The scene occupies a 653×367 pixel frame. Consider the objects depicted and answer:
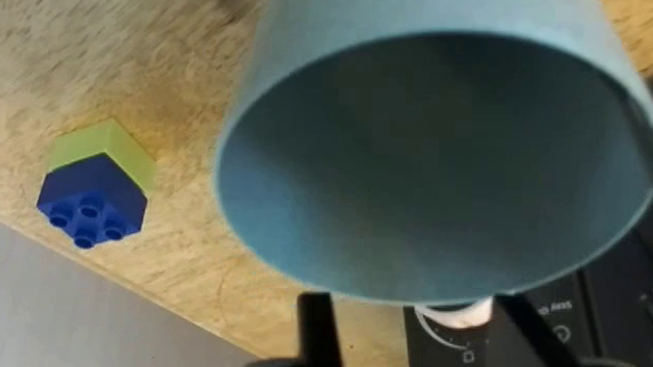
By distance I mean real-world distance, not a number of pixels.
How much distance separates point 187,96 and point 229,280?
149 millimetres

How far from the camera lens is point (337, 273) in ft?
0.638

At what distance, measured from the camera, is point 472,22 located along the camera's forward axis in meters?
0.130

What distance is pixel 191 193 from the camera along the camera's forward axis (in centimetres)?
38.2

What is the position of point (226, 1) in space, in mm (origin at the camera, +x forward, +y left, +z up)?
(288, 38, 67)

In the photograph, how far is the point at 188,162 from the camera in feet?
1.191

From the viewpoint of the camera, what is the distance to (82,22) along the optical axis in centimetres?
29.8

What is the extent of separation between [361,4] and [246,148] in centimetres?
5.7

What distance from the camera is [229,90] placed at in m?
0.324

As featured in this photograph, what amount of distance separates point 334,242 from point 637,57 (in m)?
0.167

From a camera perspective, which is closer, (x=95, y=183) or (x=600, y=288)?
(x=600, y=288)

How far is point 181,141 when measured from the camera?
0.351 meters

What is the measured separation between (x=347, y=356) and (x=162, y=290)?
0.137 m

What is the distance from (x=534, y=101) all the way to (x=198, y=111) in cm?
17.1

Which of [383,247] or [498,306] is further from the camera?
[383,247]

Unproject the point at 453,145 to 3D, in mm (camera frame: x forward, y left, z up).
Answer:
(221, -36, 11)

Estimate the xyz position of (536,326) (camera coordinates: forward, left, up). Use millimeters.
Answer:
(148, -40, -28)

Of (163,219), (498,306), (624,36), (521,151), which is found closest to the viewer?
(498,306)

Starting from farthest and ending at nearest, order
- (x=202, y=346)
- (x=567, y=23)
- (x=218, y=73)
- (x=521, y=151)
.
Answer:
(x=202, y=346)
(x=218, y=73)
(x=521, y=151)
(x=567, y=23)

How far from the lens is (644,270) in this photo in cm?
27.9

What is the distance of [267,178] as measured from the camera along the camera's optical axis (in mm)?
193

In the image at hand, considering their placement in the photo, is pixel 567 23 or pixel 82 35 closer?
pixel 567 23

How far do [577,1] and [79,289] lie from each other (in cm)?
179.4
